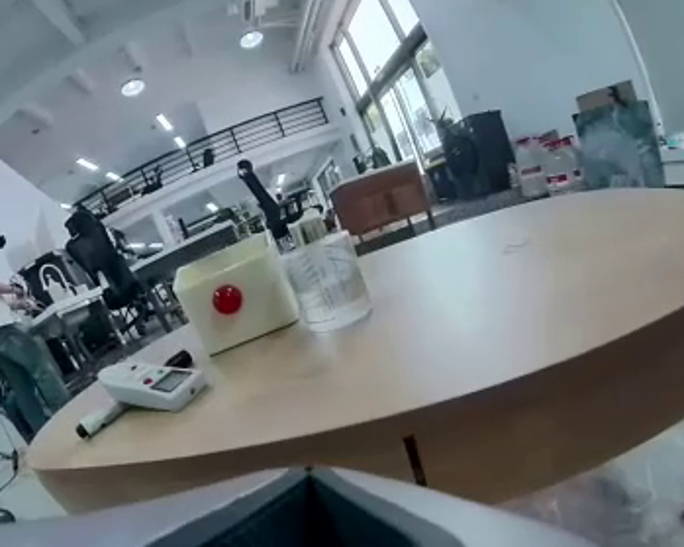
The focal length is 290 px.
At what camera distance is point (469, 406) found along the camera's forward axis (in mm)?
122

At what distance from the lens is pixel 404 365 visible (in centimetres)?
16.2

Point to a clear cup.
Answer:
(324, 283)

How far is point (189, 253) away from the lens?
1.671 meters

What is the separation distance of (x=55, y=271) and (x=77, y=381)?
885 mm

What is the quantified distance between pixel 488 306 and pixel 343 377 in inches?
4.35

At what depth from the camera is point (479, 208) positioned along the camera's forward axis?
2625mm

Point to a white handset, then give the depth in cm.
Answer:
(155,381), 20.9 cm

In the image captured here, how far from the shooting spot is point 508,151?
3.080 meters

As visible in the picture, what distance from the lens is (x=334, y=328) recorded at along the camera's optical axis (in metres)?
0.253

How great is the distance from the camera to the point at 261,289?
29.7 cm

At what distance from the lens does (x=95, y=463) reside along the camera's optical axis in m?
0.146

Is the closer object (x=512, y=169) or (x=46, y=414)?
(x=46, y=414)

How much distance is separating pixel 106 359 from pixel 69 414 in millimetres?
2177

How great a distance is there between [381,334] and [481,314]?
70mm

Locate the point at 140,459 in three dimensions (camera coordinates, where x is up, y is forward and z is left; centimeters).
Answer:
(-11.6, 14.0, 12.8)

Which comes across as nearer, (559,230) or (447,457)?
(447,457)

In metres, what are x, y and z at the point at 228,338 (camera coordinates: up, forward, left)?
(-0.068, 0.300, 0.123)

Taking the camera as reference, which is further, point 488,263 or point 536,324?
point 488,263
